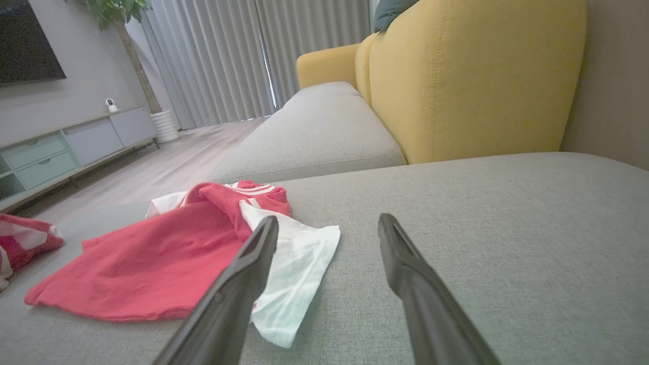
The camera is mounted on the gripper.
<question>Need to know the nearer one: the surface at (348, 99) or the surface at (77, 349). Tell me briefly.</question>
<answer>The nearer one is the surface at (77, 349).</answer>
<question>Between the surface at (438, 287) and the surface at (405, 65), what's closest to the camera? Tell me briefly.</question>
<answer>The surface at (438, 287) is closer.</answer>
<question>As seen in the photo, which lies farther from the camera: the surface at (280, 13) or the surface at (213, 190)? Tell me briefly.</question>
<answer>The surface at (280, 13), it's more distant.</answer>
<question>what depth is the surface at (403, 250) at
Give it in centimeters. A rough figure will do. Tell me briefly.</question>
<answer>The camera is 9 cm from the surface at (403, 250).</answer>
